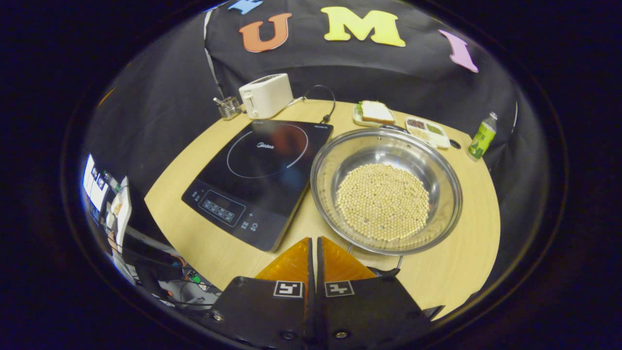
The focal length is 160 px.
[request] Camera distance of the sandwich at x=373, y=113, in m?
[reply] 0.443 m
[request] Which is at a greater distance from the camera, the pot at x=386, y=189 or the toaster at x=266, y=95?
[reply] The toaster
[request] Depth to the induction cooktop at x=262, y=177, please. [m]
[reply] 0.277 m
[request] The divided dish at x=427, y=130 or the spot at pixel x=328, y=268: which one is farther away from the camera?
[reply] The divided dish at x=427, y=130
[request] Relative to the camera, is the spot at pixel x=267, y=127 farther off than the spot at pixel x=233, y=212?
[reply] Yes
[request] need distance the toaster at x=266, y=95 to the sandwich at x=373, y=113
[m]
[reply] 0.370 m
